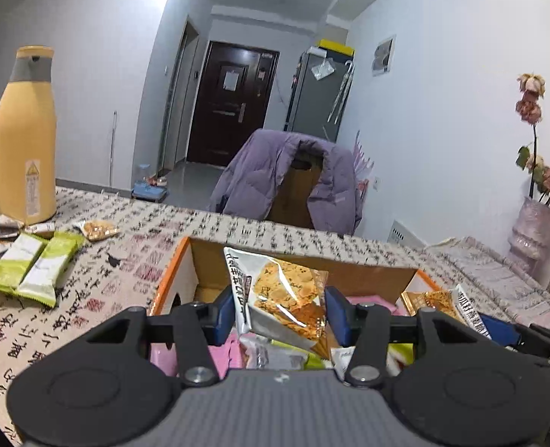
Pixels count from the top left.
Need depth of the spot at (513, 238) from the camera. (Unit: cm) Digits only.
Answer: 58.0
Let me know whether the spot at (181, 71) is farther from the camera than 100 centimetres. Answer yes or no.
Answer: yes
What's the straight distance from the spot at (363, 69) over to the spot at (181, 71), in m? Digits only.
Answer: 2.435
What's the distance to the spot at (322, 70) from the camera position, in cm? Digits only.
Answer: 267.5
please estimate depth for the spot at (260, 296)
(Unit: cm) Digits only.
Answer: 14.3
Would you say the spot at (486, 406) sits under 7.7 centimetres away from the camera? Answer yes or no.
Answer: yes
